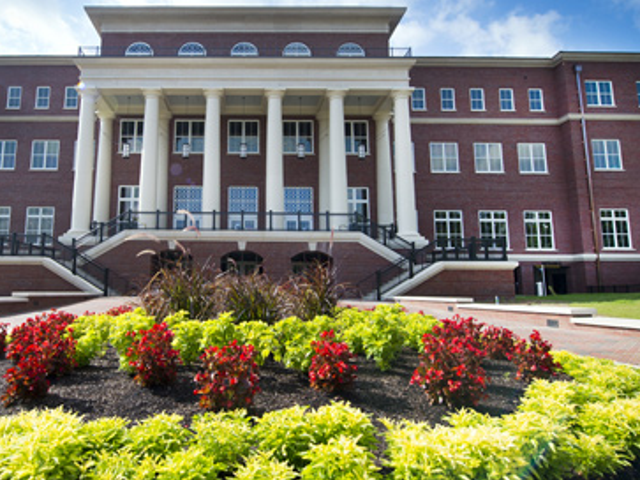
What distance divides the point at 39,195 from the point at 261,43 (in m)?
17.0

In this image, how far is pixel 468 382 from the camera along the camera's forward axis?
17.4 ft

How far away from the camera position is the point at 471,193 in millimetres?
32332

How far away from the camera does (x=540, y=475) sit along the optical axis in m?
3.75

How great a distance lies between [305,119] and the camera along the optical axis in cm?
2994

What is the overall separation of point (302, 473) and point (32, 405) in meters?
3.39

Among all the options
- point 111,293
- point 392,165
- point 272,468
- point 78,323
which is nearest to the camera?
point 272,468

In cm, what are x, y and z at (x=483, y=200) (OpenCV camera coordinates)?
(999, -257, 3242)

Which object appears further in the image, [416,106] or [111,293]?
[416,106]

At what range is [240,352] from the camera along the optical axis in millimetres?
5127

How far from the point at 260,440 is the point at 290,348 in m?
2.65

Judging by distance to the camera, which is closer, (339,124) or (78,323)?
(78,323)

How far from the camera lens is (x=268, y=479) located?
10.3 ft

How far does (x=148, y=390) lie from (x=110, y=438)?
1933mm

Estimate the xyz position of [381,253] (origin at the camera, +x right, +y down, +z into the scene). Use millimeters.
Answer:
(2625, 566, 22682)

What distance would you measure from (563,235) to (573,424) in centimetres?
3083

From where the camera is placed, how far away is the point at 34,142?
2848cm

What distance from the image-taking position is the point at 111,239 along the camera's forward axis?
67.7 ft

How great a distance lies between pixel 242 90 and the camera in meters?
25.3

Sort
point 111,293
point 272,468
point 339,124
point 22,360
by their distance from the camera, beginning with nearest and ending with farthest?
point 272,468 < point 22,360 < point 111,293 < point 339,124

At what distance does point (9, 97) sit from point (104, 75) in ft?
33.9

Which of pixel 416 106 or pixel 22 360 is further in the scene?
pixel 416 106

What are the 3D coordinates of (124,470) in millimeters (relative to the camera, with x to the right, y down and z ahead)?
(-1318, 1542, 3083)
